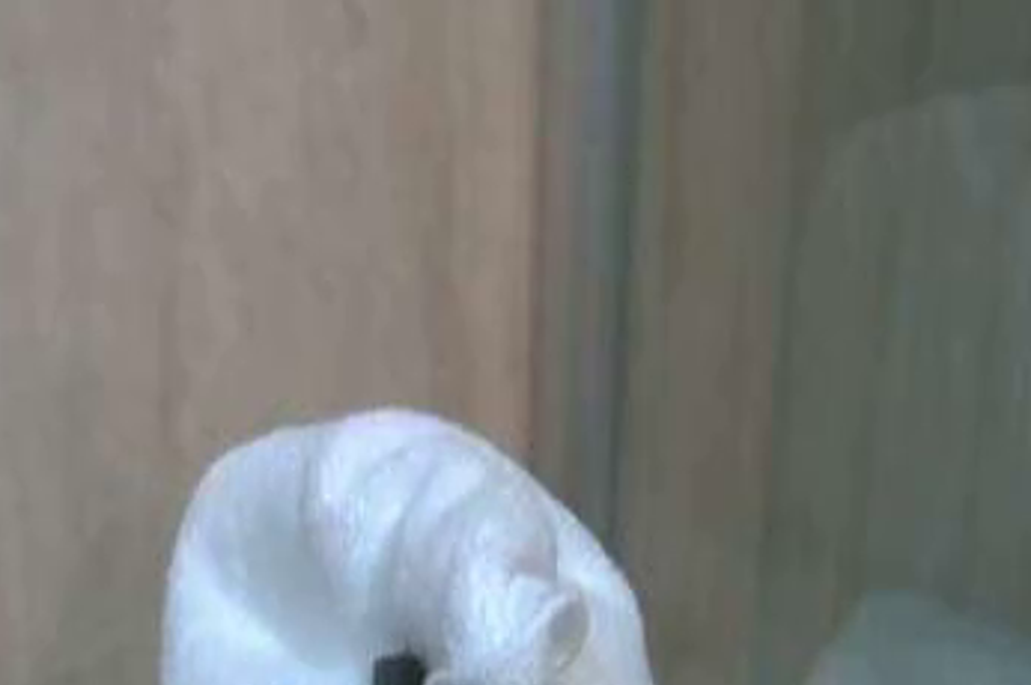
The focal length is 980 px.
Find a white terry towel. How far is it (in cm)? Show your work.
Location: (347, 543)
Opposite edges: (169, 594), (637, 604)
Apparent size = sqrt((637 - 169)^2 + (604 - 594)^2) = 468 px
Actual size: about 10.8 cm
Distance from the camera = focal length * actual size / apparent size = 980 * 10.8 / 468 = 22.6 cm
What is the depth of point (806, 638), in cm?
49.8
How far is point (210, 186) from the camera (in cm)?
36.5
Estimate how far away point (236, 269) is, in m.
0.381
